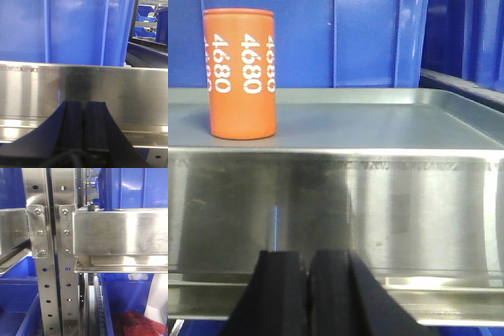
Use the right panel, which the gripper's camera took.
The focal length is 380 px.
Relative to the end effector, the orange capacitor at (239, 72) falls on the left.
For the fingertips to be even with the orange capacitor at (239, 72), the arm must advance 147 mm.
